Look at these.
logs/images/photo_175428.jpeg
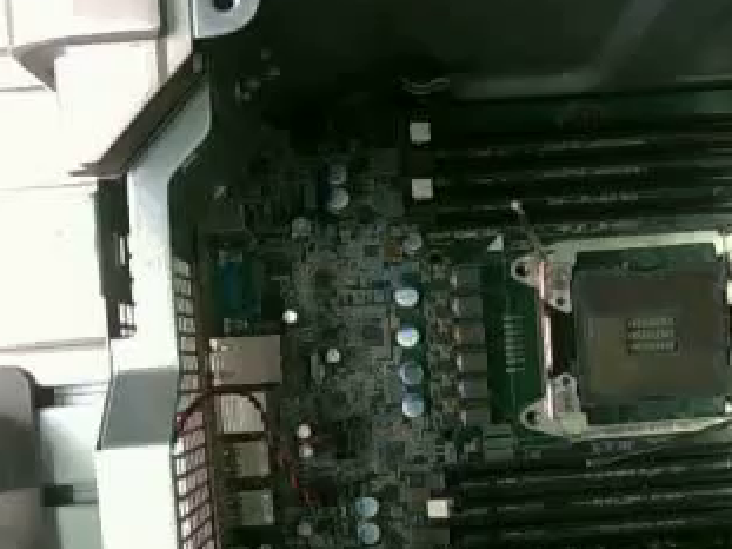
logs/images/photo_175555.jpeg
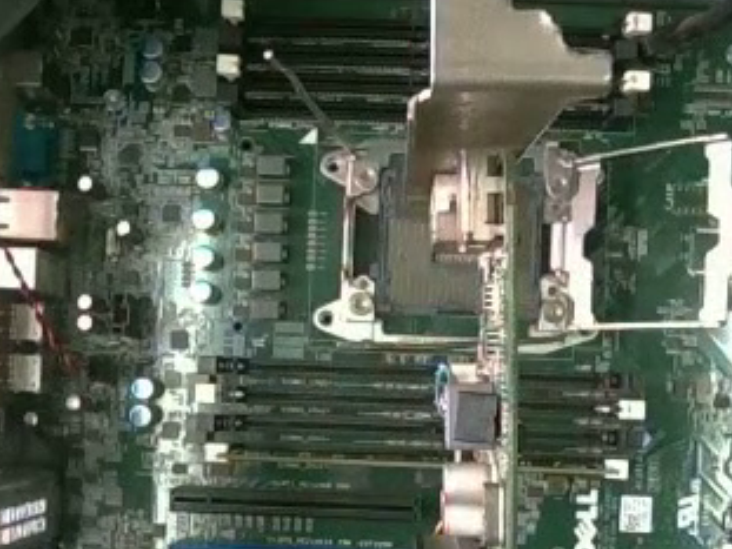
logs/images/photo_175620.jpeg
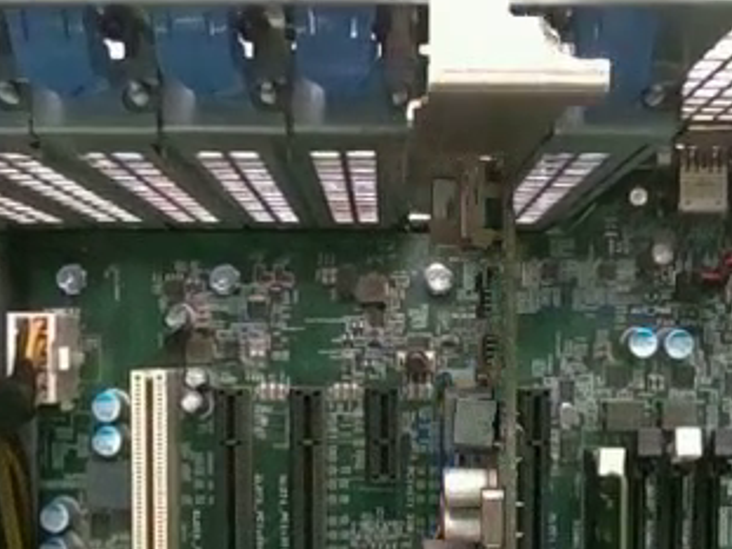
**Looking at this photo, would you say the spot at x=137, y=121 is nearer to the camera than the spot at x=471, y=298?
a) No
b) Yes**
b

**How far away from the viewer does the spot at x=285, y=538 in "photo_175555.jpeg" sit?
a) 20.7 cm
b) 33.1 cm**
b

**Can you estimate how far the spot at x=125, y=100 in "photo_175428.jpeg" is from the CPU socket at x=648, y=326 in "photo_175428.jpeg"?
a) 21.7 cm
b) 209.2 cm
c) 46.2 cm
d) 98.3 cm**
a

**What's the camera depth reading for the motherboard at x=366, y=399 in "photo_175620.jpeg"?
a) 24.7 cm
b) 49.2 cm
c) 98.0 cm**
a

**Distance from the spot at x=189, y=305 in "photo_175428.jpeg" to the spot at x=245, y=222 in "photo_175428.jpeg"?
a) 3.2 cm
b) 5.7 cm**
b

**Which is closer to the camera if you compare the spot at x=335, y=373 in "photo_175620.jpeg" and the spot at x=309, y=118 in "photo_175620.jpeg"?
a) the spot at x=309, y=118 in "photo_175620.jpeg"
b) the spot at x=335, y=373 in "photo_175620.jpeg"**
a

